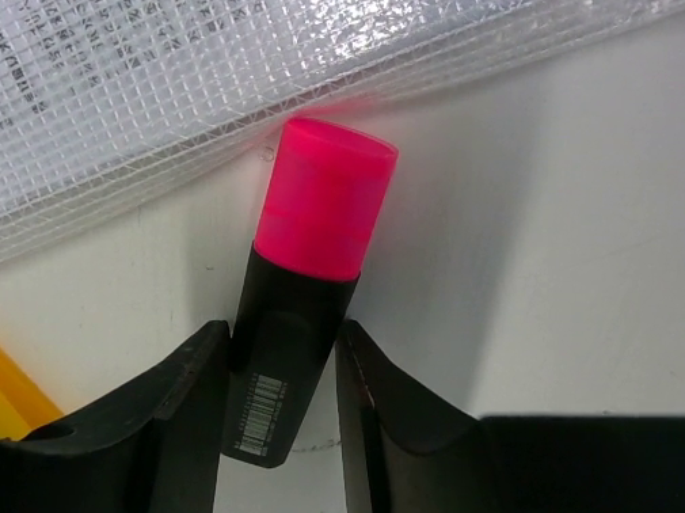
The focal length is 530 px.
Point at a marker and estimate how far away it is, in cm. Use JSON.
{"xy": [333, 170], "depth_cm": 11.2}
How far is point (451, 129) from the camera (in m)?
0.12
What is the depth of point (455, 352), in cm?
14.9
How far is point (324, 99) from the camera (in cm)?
11.7
